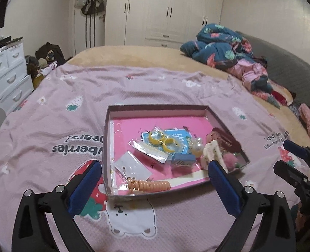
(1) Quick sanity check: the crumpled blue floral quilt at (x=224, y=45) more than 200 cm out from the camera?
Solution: no
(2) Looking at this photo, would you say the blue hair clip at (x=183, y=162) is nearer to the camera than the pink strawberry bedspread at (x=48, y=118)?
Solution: yes
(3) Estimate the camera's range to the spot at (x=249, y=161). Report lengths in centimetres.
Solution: 23.9
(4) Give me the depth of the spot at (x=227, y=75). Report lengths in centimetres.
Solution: 94.6
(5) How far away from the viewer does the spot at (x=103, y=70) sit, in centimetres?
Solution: 57.3
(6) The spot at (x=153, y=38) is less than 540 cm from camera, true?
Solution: yes
